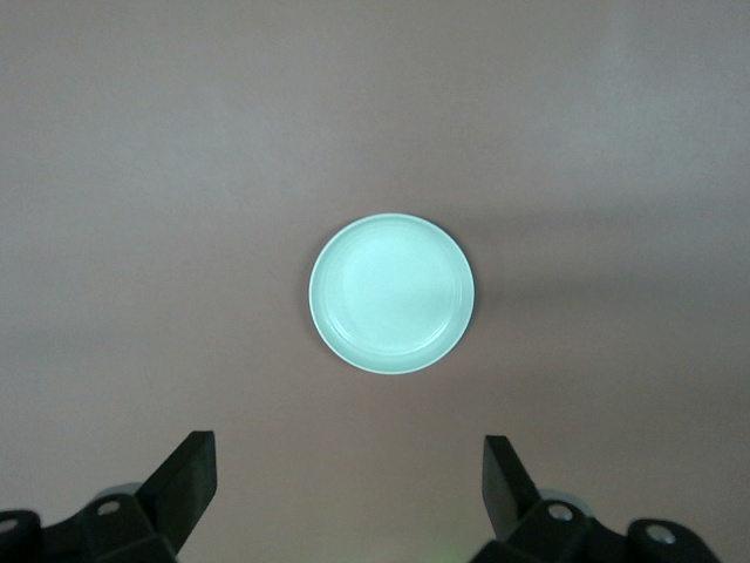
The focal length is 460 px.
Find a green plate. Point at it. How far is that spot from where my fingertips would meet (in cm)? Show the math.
Where the fingertips would meet: pixel (350, 458), depth ~ 16.4 cm
Green plate: pixel (393, 294), depth ~ 56.5 cm
Forward = object depth - fingertip depth = 56.5 - 16.4 = 40.1 cm
Right of the fingertips ~ 2.8 cm
Down from the fingertips ~ -5.2 cm
Distance = sqrt(forward**2 + right**2 + down**2) = sqrt(40.1**2 + 2.8**2 + (-5.2)**2) = 40.5 cm
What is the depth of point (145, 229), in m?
0.552
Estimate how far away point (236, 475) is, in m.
0.625
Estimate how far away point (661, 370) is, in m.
0.598
